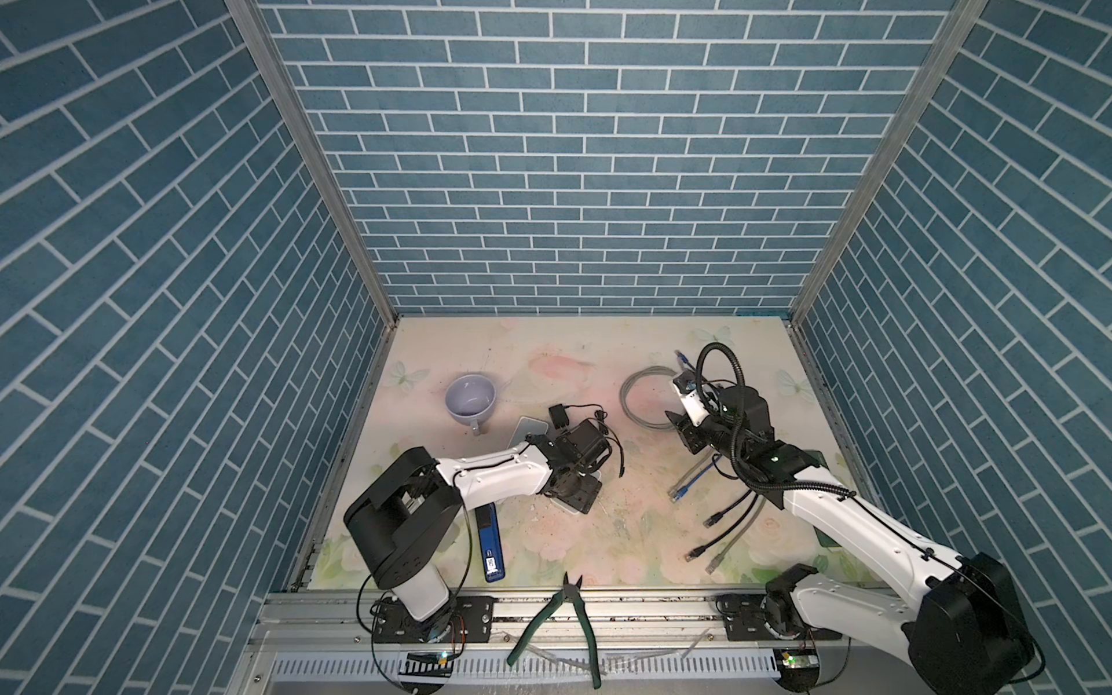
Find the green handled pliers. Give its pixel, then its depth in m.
(569, 590), 0.780 m
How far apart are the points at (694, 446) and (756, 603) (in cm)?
30.7
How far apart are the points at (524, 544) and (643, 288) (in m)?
0.73
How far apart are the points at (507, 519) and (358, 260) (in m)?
0.75
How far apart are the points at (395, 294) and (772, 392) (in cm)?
106.2
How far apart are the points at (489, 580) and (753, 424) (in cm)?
55.5
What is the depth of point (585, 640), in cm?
73.0
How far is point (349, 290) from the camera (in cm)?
107.1
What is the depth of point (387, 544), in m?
0.45
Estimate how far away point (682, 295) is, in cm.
123.1
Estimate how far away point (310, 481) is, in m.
0.91
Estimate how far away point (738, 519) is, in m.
0.87
